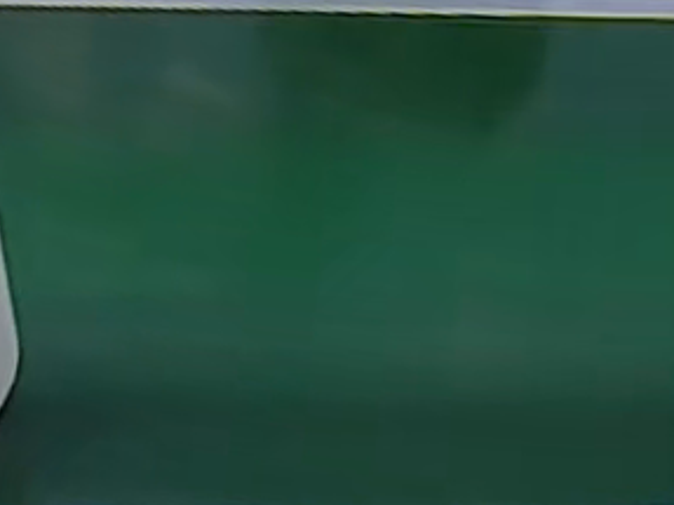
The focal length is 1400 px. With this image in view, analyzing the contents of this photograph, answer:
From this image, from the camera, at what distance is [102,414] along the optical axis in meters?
1.24

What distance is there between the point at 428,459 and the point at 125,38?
0.46 meters

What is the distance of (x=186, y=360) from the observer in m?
1.25

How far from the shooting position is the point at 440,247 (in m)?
1.25

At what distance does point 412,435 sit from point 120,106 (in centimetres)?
38.7

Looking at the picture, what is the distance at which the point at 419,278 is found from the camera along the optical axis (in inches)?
49.37

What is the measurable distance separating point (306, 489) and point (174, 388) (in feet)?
0.48

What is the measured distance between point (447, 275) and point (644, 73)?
0.830 feet

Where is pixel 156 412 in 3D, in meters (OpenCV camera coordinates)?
(-0.157, 0.138, 1.244)

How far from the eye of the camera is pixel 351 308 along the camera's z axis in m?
1.26

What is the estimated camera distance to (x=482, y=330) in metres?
1.25

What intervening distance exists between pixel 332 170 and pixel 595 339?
279mm

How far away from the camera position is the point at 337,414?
1251 millimetres

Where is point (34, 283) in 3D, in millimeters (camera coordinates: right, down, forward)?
(-259, 25, 1220)

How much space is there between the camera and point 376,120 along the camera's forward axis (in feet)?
4.09

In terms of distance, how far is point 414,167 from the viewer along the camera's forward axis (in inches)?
49.09

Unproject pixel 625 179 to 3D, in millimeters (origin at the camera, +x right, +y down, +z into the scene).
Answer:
(260, -65, 1242)

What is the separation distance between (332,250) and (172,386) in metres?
0.18
